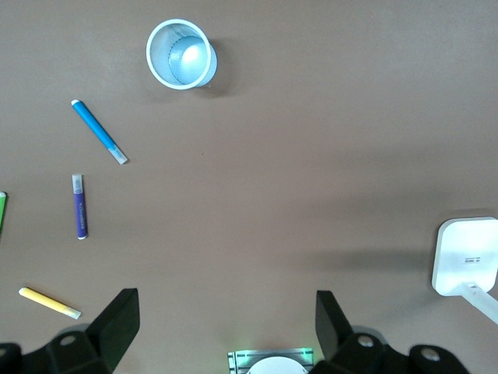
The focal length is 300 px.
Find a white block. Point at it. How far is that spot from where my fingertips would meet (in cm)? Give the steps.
Where the fingertips would meet: at (231, 297), depth ≈ 16.4 cm
White block: at (464, 257), depth ≈ 59.0 cm
Forward = object depth - fingertip depth = 59.0 - 16.4 = 42.6 cm
Right of the fingertips ≈ 43.4 cm
Down from the fingertips ≈ 7.7 cm
Distance = √(forward² + right² + down²) = √(42.6² + 43.4² + 7.7²) = 61.3 cm
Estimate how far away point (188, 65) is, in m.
0.501
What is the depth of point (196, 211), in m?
0.581
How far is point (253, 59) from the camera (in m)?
0.503
